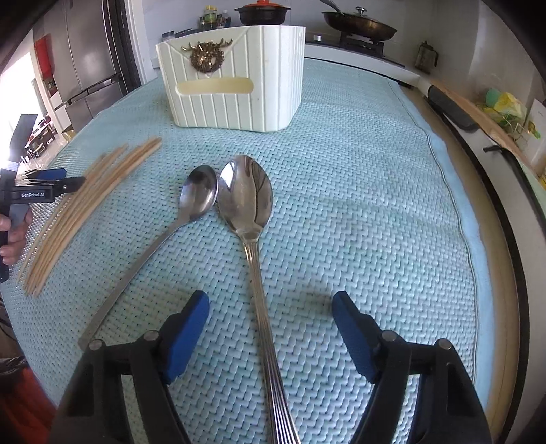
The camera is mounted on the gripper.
Prompt: How much greater is the camera distance to the point at 440,189 than to the point at 347,355? I need it in meters.
Response: 0.074

Prompt: How much greater is the camera distance to the large spoon at 254,219 than to the point at 236,367? I need it in meters.
Response: 0.042

Prompt: How much greater is the camera distance to the point at 330,110 than to the point at 143,270? I need it in meters.
Response: 0.125

Prompt: How much greater is the camera distance to the point at 263,113 than to the point at 351,218? I need it in meters.
Response: 0.042

Prompt: Give me the direct distance from the point at 236,367 to the large spoon at 254,219. I need it in meters.
Response: 0.094

Prompt: Could you tell me how far apart the point at 263,113 and the point at 347,355 really are? I need it in meters.
Response: 0.224

Prompt: Between the point at 330,110 and the point at 143,270, what's the distance? I need it in meters.
Response: 0.300

